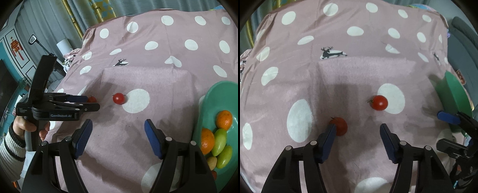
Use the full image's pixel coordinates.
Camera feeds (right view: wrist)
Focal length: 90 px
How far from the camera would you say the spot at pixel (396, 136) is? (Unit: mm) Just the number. 86
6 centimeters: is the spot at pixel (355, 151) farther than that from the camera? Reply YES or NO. YES
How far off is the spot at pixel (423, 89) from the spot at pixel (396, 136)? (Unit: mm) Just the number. 177
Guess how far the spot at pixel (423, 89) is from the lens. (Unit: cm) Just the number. 18.9
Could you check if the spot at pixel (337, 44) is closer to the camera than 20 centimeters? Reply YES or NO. NO
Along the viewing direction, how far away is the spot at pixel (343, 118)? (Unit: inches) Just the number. 6.0
